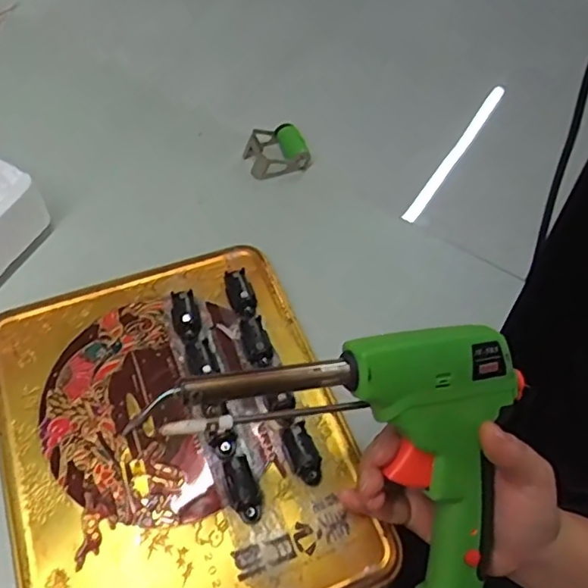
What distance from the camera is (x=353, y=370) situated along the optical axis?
281 millimetres

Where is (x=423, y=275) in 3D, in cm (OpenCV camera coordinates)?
(11.3, -1.6, 51.6)

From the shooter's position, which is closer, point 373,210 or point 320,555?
point 320,555

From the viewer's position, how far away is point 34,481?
0.331 m

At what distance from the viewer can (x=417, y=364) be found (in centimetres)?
28.1

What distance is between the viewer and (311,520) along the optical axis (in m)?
0.326

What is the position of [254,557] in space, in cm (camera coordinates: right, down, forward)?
(-2.1, 14.0, 31.5)

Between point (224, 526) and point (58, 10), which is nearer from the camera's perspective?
point (224, 526)

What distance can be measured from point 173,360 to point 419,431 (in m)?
0.165

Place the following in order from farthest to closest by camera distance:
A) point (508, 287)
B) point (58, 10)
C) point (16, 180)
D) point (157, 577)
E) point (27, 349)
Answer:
point (58, 10) > point (508, 287) > point (16, 180) > point (27, 349) > point (157, 577)

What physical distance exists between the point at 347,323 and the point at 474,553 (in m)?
0.318

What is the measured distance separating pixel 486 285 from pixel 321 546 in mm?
256

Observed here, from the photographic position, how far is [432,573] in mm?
313

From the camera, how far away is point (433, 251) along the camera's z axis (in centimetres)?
48.5

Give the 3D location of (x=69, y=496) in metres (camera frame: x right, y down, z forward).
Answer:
(-0.124, 0.112, 0.328)

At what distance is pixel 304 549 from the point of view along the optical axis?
319 mm

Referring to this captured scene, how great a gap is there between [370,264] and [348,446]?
0.223 meters

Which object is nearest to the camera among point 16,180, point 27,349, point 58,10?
point 27,349

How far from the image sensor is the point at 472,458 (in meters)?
0.298

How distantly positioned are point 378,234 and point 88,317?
9.60 inches

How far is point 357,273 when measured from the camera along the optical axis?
0.556 m

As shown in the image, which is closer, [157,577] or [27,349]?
[157,577]

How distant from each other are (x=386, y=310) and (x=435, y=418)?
29.0cm
